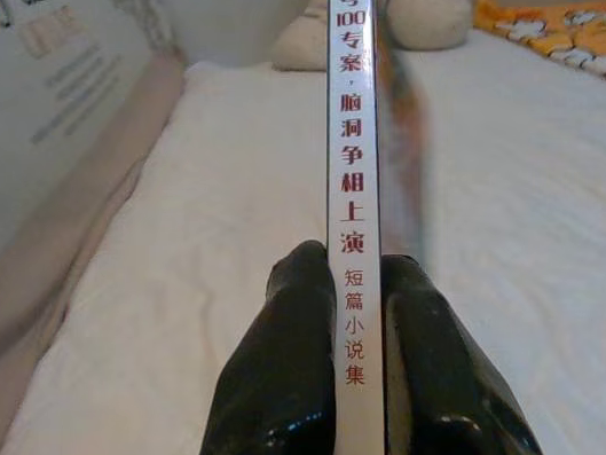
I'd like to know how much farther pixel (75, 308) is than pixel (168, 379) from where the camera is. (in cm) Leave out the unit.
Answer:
9.0
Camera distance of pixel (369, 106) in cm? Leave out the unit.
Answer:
9.2
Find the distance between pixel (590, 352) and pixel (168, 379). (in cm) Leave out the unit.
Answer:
32.9
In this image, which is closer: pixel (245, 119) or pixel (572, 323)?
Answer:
pixel (572, 323)
